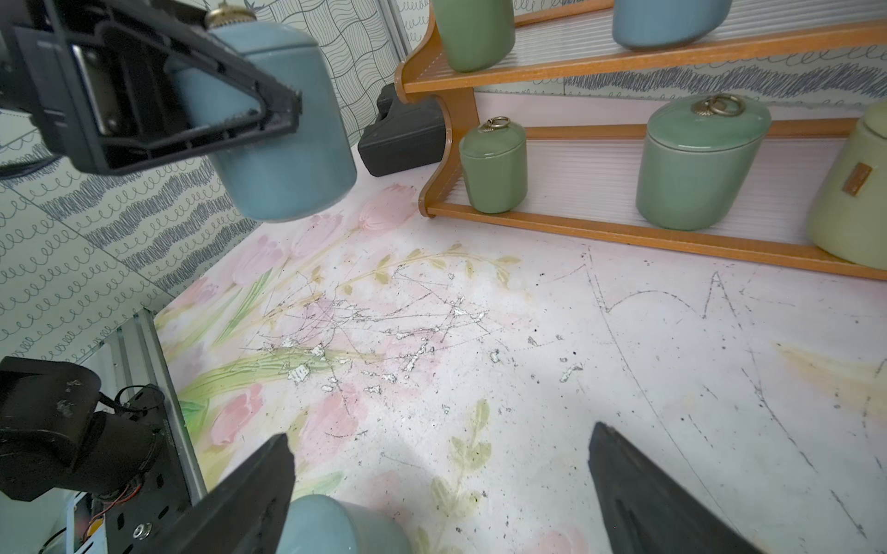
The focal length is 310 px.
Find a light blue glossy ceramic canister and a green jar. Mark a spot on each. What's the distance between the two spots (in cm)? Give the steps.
Light blue glossy ceramic canister: pixel (651, 24), depth ≈ 22.1 cm
Green jar: pixel (476, 24), depth ≈ 28.9 cm
Difference across the image ≈ 12.7 cm
Depth difference = 28.9 - 22.1 = 6.8 cm
Distance = √(difference across the image² + depth difference²) = √(12.7² + 6.8²) = 14.4 cm
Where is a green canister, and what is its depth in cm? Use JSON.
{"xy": [703, 139], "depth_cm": 24.0}
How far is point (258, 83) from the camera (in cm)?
13.7
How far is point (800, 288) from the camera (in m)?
0.252
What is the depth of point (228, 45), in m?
0.138
